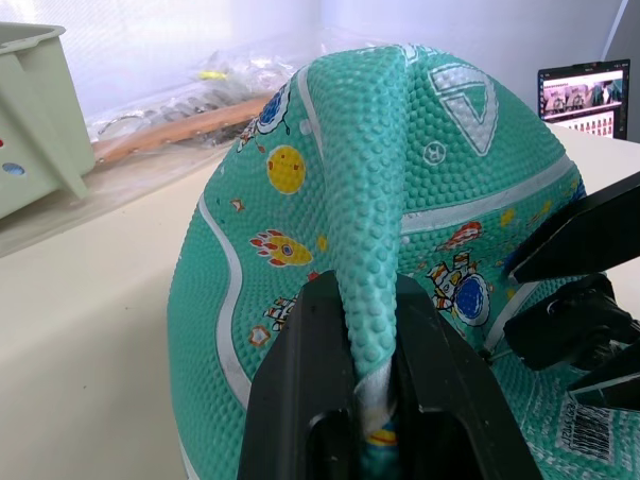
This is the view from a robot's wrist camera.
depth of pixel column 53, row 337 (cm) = 21.8
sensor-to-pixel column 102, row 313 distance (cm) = 23.3
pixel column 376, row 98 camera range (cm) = 8.4
